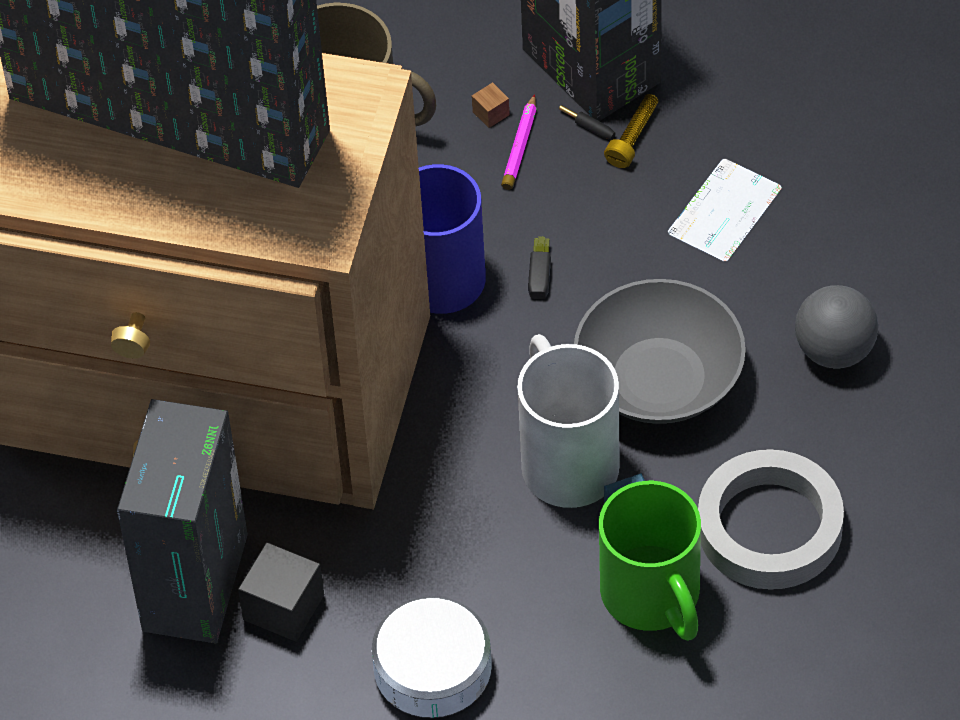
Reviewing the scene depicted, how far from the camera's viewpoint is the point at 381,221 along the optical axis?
275.3cm

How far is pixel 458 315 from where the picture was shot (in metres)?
3.011

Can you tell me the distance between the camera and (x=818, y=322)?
292.8 cm

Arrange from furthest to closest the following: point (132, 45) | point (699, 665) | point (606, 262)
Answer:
point (606, 262) > point (699, 665) > point (132, 45)

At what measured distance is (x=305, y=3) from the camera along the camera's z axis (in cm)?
260.4

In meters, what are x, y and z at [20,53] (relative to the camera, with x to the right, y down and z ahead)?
(-0.317, -0.212, 2.713)

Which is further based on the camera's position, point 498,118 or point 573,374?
point 498,118

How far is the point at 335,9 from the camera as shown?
307.1cm

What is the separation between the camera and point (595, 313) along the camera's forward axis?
2965 mm

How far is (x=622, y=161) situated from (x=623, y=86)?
65 millimetres

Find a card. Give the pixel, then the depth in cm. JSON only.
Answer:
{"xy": [724, 210], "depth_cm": 305.8}

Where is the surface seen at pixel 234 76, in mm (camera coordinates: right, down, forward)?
(-165, -190, 2633)

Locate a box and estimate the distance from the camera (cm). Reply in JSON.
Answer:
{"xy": [183, 520], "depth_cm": 271.8}

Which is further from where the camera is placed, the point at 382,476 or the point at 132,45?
the point at 382,476

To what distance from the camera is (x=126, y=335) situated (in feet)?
8.946

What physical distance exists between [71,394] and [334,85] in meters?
0.307

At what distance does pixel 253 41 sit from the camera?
8.504 ft

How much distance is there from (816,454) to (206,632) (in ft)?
1.556

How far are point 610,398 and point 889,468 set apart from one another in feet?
0.717
